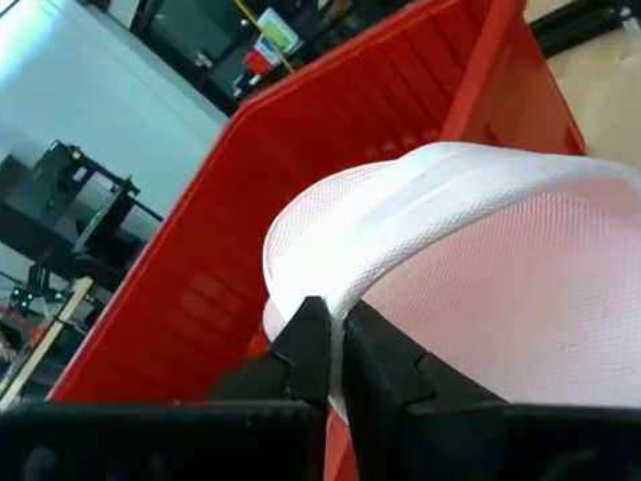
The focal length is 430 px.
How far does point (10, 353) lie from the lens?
2.79 meters

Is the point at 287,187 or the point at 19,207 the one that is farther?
the point at 19,207

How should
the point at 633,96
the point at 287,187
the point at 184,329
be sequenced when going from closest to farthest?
the point at 633,96 < the point at 184,329 < the point at 287,187

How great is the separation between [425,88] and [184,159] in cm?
464.4

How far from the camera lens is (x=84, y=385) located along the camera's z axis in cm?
47.7

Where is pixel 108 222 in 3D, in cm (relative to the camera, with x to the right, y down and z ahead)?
(-145.9, -12.5, 288.0)

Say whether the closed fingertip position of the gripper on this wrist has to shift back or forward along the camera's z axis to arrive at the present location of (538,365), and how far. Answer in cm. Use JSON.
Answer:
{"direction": "forward", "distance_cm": 3.7}

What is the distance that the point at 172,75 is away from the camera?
4.66 meters

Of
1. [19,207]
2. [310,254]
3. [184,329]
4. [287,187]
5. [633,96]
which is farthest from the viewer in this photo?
[19,207]

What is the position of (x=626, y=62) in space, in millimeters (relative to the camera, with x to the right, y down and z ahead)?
(333, -194, 490)

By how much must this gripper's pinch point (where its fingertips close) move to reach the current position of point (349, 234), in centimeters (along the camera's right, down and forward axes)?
(0.5, -2.2, 1.0)

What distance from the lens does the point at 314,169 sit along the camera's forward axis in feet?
2.26

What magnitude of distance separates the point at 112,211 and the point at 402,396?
124.98 inches

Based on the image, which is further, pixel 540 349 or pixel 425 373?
pixel 540 349

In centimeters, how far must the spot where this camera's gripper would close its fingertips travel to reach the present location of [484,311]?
6.8

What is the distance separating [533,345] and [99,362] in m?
0.49

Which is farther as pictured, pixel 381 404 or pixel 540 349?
pixel 540 349

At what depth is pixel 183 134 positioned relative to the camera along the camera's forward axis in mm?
4745

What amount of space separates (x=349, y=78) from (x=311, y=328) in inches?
19.10

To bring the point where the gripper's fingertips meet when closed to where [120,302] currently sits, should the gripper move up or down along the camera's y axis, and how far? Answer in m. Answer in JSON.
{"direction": "down", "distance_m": 0.055}

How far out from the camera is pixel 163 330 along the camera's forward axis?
1.773 ft

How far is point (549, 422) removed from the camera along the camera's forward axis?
0.117 ft

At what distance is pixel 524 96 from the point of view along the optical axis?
1.079ft

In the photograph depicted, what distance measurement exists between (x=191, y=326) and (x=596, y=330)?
1.653 feet

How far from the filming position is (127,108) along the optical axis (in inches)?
170.74

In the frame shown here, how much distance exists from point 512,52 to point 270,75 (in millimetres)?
2500

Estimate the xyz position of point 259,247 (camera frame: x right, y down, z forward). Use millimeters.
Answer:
(-92, 11, 642)
